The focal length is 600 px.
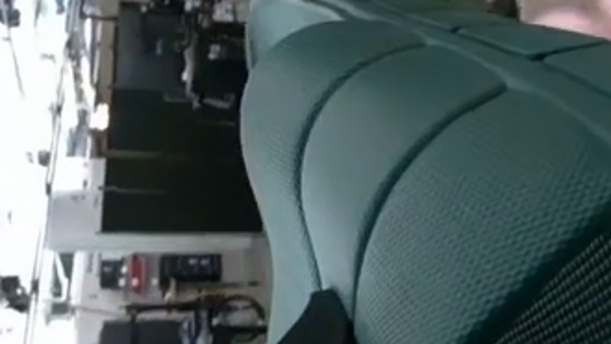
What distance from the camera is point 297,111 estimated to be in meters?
0.119

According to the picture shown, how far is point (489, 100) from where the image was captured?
9.2cm

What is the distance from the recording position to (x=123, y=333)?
3240 mm

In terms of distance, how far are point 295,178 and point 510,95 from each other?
0.041 metres

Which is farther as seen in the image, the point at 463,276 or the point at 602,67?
the point at 602,67

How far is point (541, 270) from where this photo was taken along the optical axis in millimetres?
70

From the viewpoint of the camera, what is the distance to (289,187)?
0.115 meters

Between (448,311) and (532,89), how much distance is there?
1.57 inches

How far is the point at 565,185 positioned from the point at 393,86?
0.038 metres

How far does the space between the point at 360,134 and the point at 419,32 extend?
35mm

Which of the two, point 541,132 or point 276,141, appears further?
point 276,141

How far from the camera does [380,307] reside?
0.079 meters

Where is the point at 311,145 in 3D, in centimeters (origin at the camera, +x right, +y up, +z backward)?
(0.1, 0.5, -11.1)

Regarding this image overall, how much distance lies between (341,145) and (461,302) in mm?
39

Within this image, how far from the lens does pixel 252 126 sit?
0.134 metres

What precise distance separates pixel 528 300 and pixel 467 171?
0.020 metres

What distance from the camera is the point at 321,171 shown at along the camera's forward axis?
10.5 centimetres

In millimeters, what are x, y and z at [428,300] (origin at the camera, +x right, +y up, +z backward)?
(16, -16, -75)

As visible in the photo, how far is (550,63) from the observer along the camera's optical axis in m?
0.103

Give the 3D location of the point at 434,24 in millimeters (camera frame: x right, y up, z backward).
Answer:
(27, 31, -128)
